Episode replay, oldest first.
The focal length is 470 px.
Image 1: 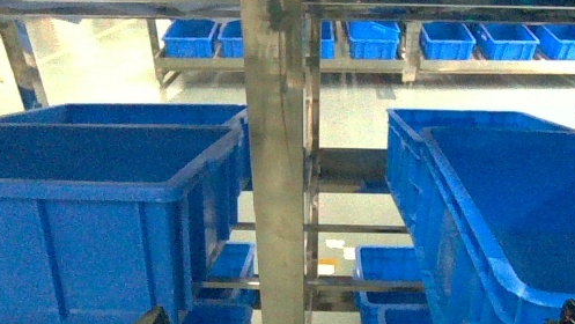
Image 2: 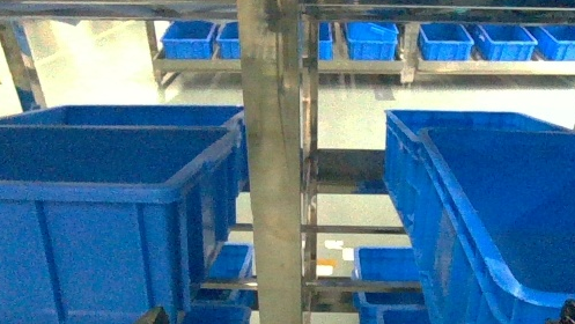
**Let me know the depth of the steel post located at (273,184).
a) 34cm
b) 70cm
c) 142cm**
a)

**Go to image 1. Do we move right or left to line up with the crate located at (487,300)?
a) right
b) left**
a)

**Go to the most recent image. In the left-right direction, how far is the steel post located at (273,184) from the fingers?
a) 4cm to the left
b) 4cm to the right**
a)

